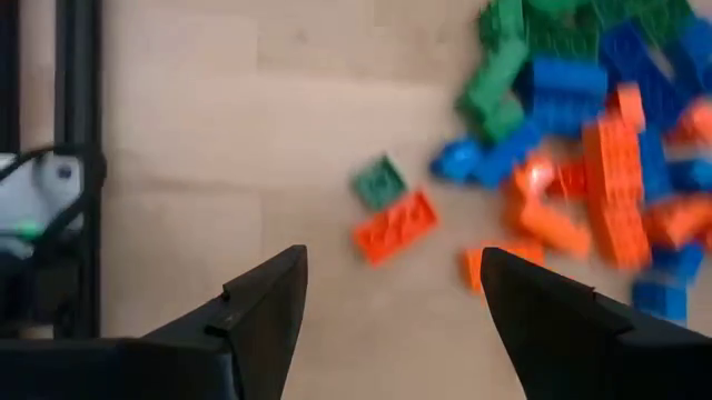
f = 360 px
Prompt: distance from fingertips to the loose green block in mm? Use a full sentence.
Response: The straight-line distance between the gripper tips and the loose green block is 176 mm.

